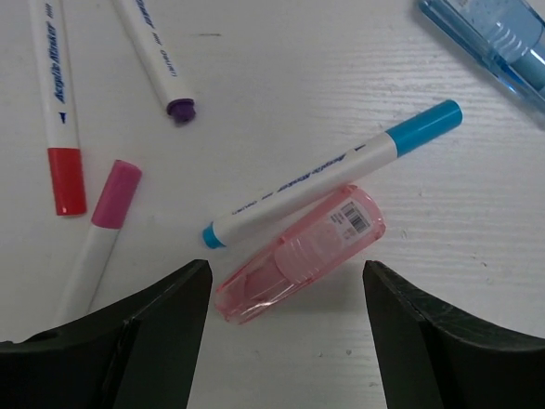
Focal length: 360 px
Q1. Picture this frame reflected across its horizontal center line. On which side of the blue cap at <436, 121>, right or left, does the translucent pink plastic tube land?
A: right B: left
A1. B

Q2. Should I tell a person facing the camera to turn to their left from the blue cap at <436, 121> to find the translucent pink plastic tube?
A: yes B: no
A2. B

